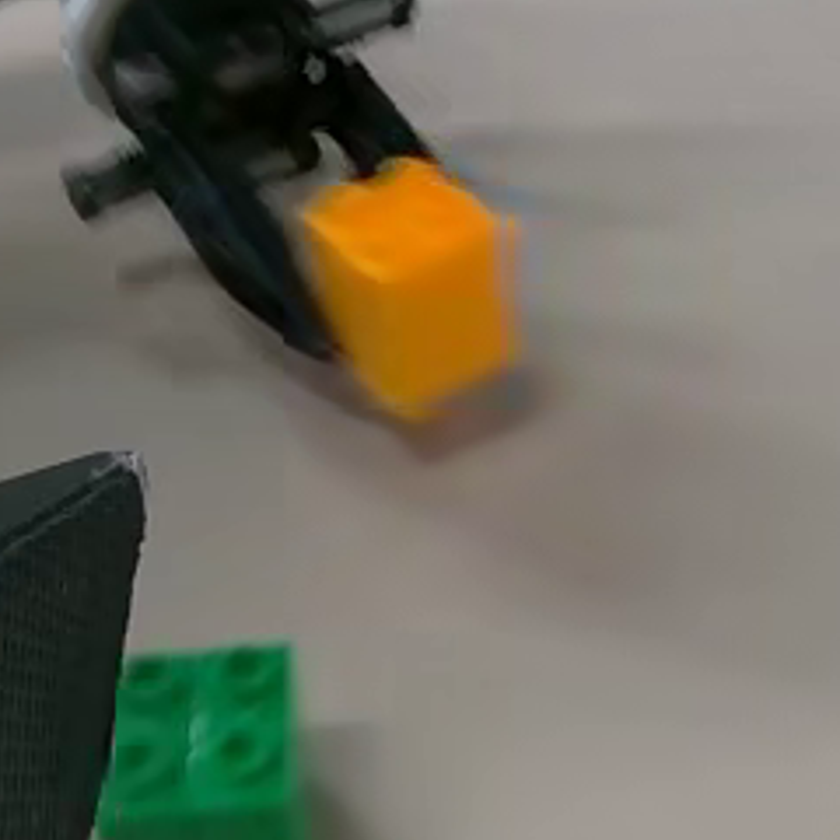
If your gaze crosses the photo side to side and lands on the green studded brick cube at (201, 824) earlier than the orange-yellow studded cube at (411, 257), which edge is it heading toward, left or right? right
With x counting up from the image's left edge, would assigning the green studded brick cube at (201, 824)'s x to the orange-yellow studded cube at (411, 257) by mistake give an x that is too small or too large? too small
If this photo were flipped upside down, would the green studded brick cube at (201, 824) appear above the orange-yellow studded cube at (411, 257)? yes
